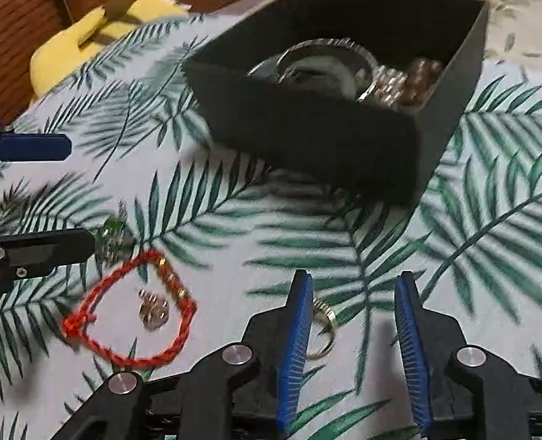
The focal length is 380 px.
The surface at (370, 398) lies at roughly 119 millimetres from the camera.
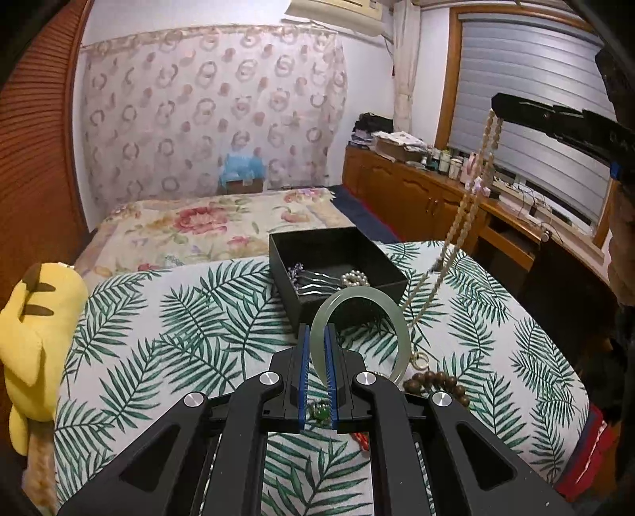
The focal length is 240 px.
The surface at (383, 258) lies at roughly 295 millimetres from the camera.
